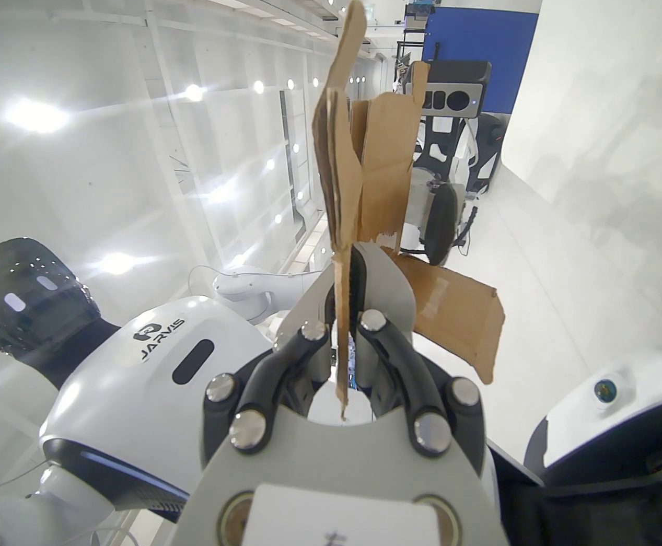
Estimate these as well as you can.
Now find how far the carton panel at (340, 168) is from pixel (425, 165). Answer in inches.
That's roughly 9.1 inches.
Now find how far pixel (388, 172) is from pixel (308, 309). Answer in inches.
That's roughly 3.4 inches.
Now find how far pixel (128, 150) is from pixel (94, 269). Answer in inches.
That's roughly 60.8 inches.
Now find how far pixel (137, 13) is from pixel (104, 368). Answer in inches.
That's roughly 183.1 inches.
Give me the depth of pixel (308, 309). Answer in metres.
Around 0.096 metres.
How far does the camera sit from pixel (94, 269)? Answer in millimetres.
Around 2960 millimetres.
